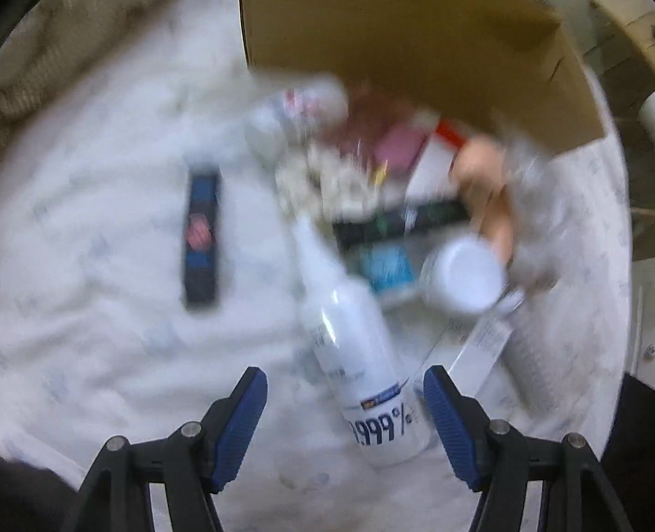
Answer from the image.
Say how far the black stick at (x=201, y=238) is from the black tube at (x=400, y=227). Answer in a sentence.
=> My estimate is 98 mm.
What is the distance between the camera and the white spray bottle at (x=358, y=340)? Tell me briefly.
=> 119 mm.
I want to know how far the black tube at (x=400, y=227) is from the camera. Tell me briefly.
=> About 129 mm.
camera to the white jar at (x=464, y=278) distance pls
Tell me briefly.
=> Estimated at 116 mm.
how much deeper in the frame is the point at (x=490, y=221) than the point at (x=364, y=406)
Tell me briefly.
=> 34 mm more distance.
